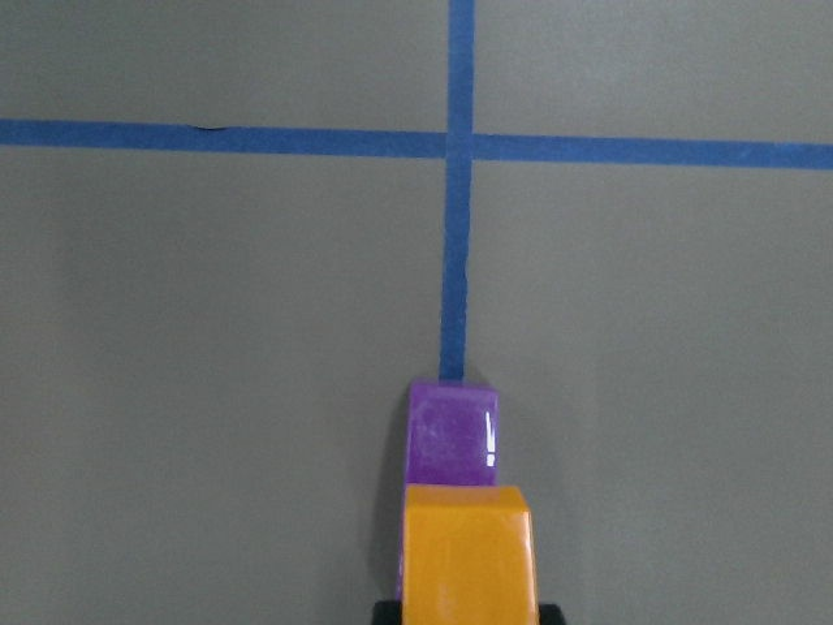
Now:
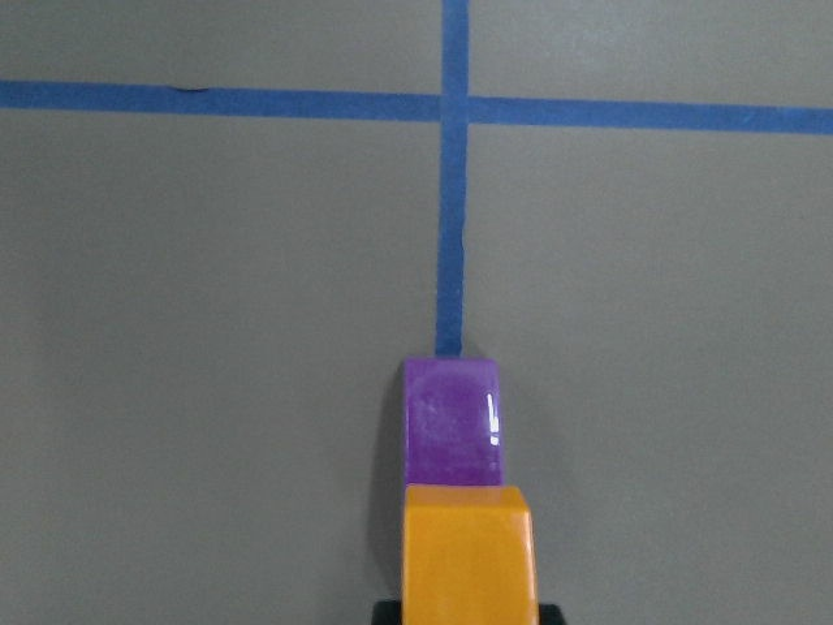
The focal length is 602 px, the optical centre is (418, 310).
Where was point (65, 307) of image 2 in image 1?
[93, 333]
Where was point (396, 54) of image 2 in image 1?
[404, 93]
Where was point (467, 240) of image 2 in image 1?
[471, 271]
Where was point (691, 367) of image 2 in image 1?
[686, 395]
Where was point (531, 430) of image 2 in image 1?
[530, 453]
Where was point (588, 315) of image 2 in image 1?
[587, 344]
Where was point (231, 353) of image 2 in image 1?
[246, 377]
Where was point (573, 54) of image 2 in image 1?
[574, 92]
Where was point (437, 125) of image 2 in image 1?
[443, 162]
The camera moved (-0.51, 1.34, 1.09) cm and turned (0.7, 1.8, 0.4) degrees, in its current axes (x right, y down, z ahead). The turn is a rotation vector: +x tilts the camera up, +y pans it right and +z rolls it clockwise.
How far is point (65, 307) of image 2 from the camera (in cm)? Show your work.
Same point in image 1: (93, 333)
Lens distortion: small
Corrected for the turn = (93, 333) rotated by (-0.7, -1.8, -0.4) degrees = (68, 343)
Parallax in y = 343 − 307 = 36 px
Pixels from centre = 343 − 310 = 33 px
Depth = (focal length × move down − pixels from centre × move ahead) / parallax = (602 × 1.34 − 33 × 1.09) / 36 = (806.68 − 35.97) / 36 = 770.71 / 36 = 21.4 cm
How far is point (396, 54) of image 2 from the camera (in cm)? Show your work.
Same point in image 1: (404, 93)
Lens distortion: small
Corrected for the turn = (404, 93) rotated by (-0.7, -1.8, -0.4) degrees = (384, 101)
Parallax in y = 101 − 54 = 47 px
Pixels from centre = 101 − 310 = -209 px
Depth = (focal length × move down − pixels from centre × move ahead) / parallax = (602 × 1.34 − (-209) × 1.09) / 47 = (806.68 − (-227.81)) / 47 = 1034.49 / 47 = 22.0 cm
